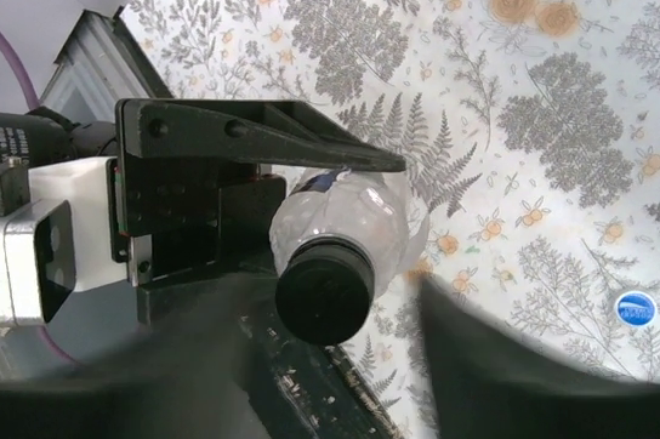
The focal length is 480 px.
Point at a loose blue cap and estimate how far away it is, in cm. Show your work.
Position in the image: (638, 308)
Endpoints: (635, 291), (635, 326)
Span in the image = 326 − 291 = 35 px
True span ≈ 2.7 cm
Depth = focal length × true span / span in the image = 480 × 2.7 / 35 = 37.0 cm
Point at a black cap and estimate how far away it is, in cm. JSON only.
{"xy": [325, 290], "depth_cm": 14.2}
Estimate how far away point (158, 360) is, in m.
0.086
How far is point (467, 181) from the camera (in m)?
0.432
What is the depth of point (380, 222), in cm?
17.8
